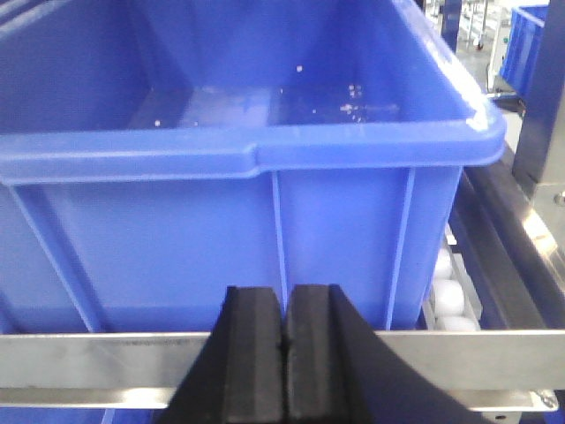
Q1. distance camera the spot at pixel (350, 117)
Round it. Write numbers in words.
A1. Fifty-seven centimetres.

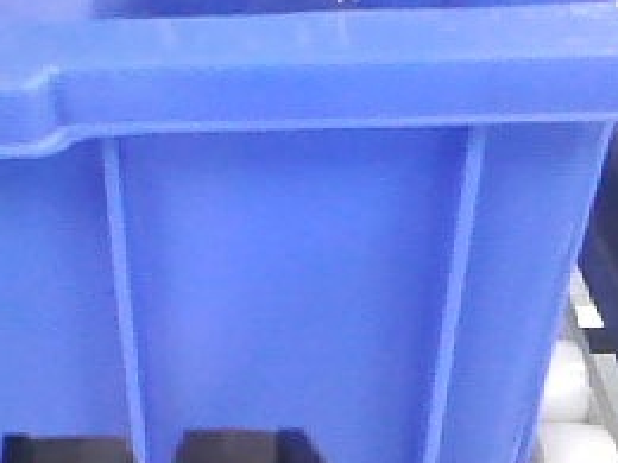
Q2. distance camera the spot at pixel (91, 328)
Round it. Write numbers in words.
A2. Twenty-five centimetres.

